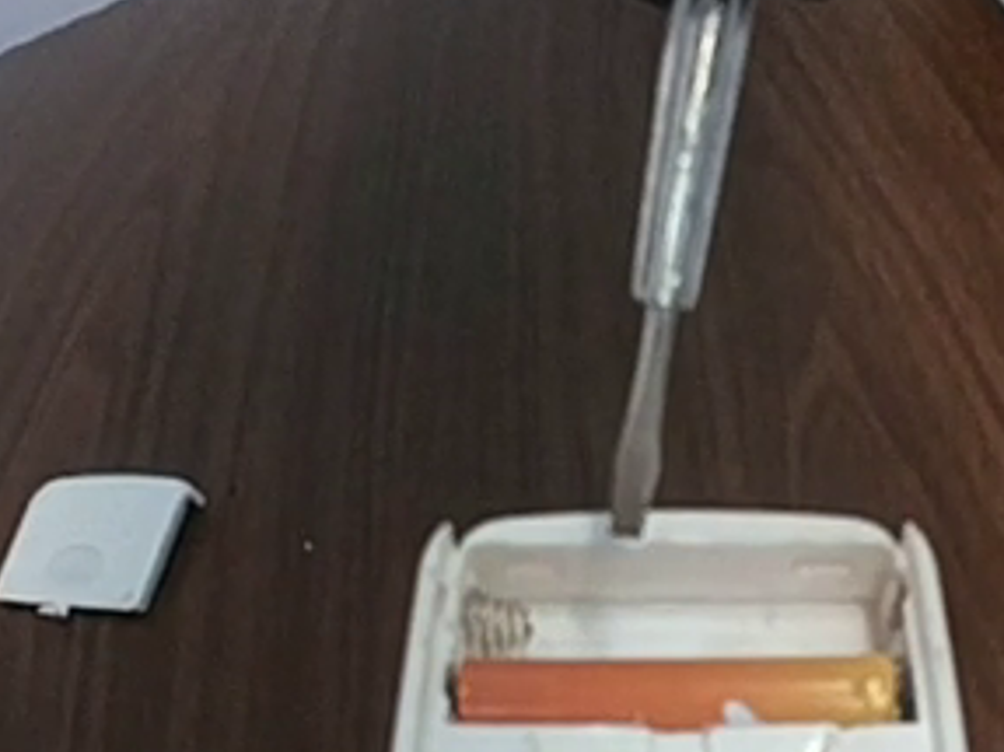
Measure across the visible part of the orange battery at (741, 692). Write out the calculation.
Real span ≈ 4.3 cm
Edges: (456, 698), (900, 690)
Span in the image = √((900 - 456)² + (698 - 690)²) = 444 px
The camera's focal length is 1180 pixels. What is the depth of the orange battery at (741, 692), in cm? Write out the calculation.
Depth = focal length · real span / span in the image = 1180 · 4.3 / 444 = 11.4 cm
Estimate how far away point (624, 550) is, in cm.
12.4
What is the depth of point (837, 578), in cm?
12.4
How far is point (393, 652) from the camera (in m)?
0.211
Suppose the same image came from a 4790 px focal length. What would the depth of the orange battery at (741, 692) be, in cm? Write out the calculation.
Depth = focal length · real span / span in the image = 4790 · 4.3 / 444 = 46.4 cm
